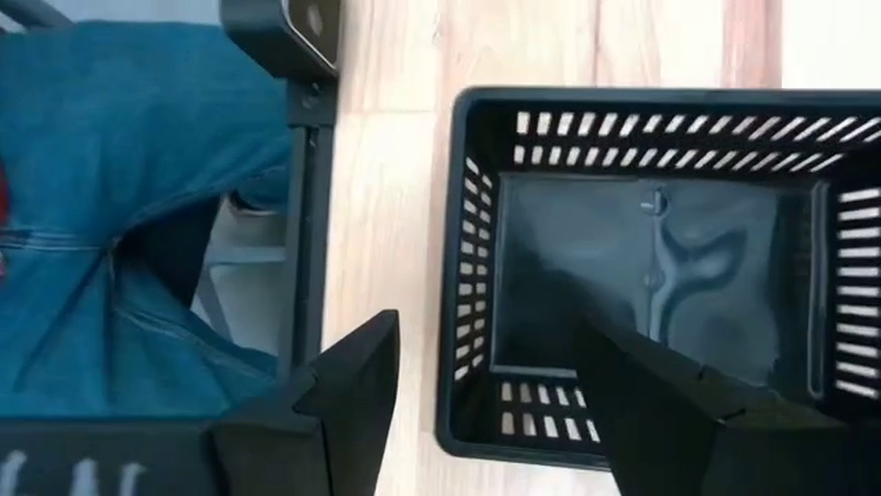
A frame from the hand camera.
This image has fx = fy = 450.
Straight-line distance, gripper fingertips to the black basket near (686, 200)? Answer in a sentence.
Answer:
Measured from the fingertips, the black basket near (686, 200) is 121 mm away.
